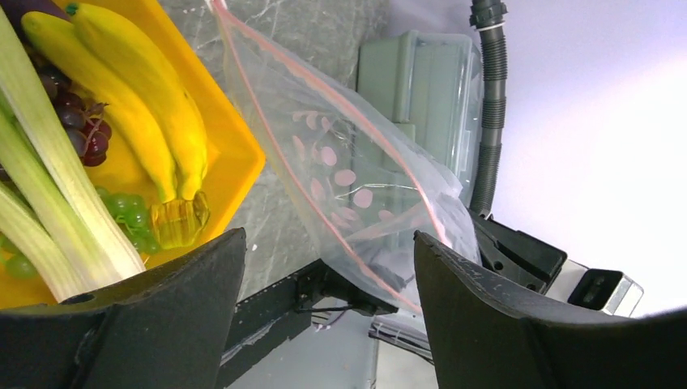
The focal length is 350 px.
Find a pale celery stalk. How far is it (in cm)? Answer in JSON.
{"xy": [22, 228], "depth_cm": 21.0}
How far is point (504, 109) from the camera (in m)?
0.722
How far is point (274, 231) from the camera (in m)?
0.542
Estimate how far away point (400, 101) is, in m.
0.641
